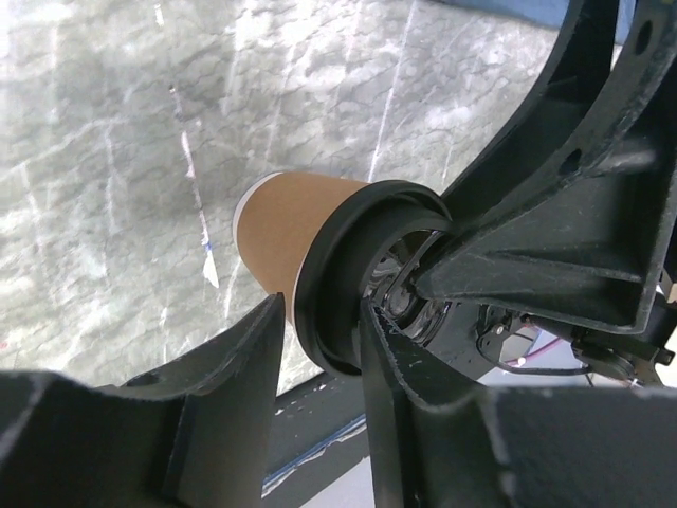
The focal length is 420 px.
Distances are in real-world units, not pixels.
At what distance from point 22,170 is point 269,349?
5.14 inches

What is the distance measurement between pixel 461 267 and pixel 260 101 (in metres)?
0.134

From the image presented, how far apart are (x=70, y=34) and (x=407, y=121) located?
0.194 m

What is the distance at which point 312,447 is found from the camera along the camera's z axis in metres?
0.340

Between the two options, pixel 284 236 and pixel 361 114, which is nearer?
pixel 284 236

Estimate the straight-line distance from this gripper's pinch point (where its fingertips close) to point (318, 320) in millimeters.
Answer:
7

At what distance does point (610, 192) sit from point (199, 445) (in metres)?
0.133

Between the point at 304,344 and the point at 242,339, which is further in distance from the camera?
the point at 304,344

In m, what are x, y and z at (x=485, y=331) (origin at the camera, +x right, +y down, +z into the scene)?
(0.156, 0.079, 0.436)

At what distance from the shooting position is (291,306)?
0.157 m

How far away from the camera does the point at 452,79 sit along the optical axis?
293mm

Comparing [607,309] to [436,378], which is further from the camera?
[607,309]

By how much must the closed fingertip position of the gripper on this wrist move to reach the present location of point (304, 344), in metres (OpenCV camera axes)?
(-0.006, 0.015, 0.006)

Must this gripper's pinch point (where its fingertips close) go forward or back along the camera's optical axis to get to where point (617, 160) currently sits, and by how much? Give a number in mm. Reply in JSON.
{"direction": "back", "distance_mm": 38}

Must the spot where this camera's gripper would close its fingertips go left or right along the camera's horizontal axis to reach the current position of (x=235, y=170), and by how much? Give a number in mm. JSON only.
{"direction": "left", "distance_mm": 48}

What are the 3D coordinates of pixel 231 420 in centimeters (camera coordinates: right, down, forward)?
(-2.1, 3.3, 8.3)

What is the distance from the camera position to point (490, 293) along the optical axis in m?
0.162

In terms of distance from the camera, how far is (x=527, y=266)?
0.150m

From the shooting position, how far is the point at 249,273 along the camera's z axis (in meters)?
0.247

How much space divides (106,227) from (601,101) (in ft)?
0.652

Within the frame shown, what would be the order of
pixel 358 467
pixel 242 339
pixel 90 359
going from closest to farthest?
1. pixel 242 339
2. pixel 90 359
3. pixel 358 467

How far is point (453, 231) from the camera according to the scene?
16.5 centimetres

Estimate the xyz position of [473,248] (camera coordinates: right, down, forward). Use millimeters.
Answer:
(50, -3, 150)

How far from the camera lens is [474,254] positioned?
0.152 meters

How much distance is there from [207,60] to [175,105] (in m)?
0.026

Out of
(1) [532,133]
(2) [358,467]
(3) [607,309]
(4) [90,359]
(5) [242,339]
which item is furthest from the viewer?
(2) [358,467]

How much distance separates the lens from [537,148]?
0.171 metres
